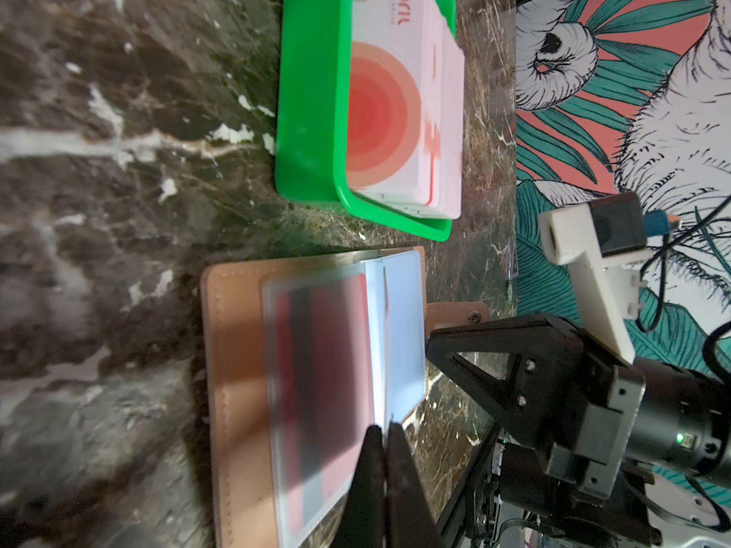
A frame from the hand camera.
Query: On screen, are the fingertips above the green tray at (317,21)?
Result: No.
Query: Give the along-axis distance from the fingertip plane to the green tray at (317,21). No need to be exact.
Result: 6 centimetres in the pointing direction.
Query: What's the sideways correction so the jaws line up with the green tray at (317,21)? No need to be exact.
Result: Around 2 centimetres to the left.
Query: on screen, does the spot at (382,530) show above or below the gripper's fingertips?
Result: The spot at (382,530) appears below the gripper's fingertips in the image.
